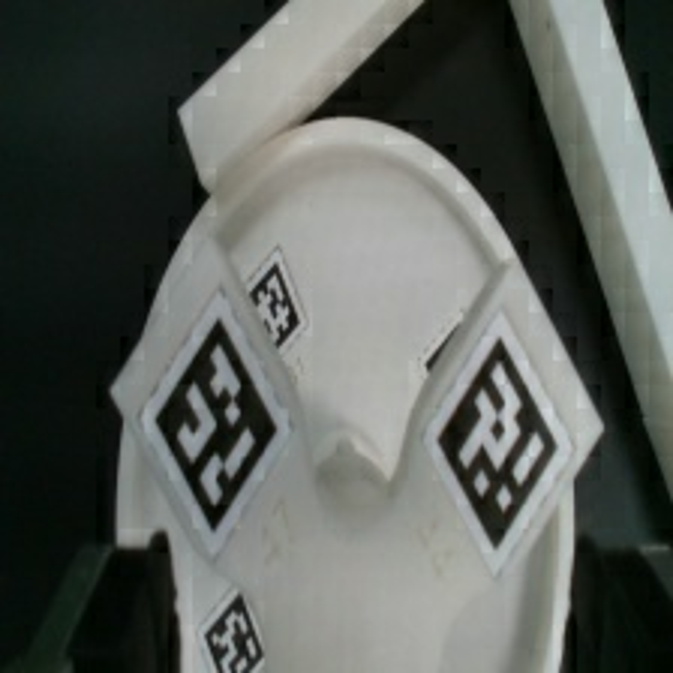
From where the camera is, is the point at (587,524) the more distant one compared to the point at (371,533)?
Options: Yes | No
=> Yes
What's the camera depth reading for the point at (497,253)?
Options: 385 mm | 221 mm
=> 221 mm
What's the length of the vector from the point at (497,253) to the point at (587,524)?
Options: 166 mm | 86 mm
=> 86 mm
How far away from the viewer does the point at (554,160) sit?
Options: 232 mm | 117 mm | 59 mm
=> 232 mm
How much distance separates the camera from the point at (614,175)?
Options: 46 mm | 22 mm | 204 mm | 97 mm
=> 204 mm
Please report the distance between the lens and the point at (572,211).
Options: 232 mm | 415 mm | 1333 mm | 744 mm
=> 232 mm
